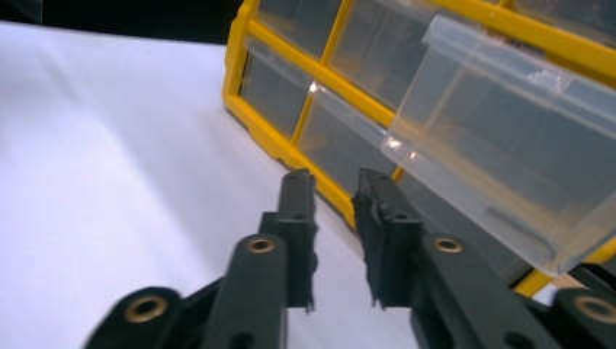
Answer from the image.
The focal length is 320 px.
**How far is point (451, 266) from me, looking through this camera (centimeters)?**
Maybe 6.2 centimeters.

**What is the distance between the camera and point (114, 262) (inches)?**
Roughly 8.3 inches.

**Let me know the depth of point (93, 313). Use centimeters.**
About 18.3 centimeters from the camera.

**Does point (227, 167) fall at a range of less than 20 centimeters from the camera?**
Nope.

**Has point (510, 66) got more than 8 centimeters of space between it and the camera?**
Yep.

